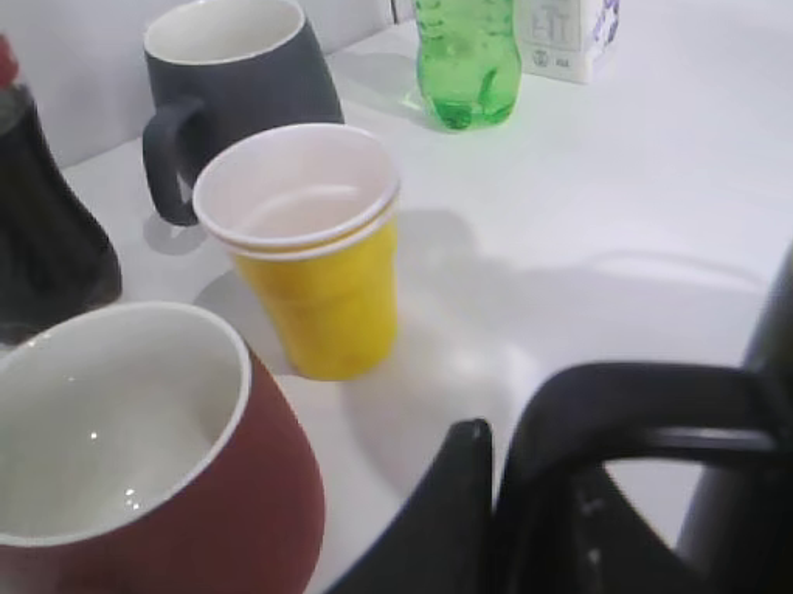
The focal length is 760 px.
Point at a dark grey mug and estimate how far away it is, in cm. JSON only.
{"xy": [236, 81], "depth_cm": 36.1}
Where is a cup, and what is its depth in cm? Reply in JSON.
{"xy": [298, 199], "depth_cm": 30.7}
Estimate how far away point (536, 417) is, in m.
0.093
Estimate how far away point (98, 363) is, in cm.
23.5
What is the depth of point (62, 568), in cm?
17.8
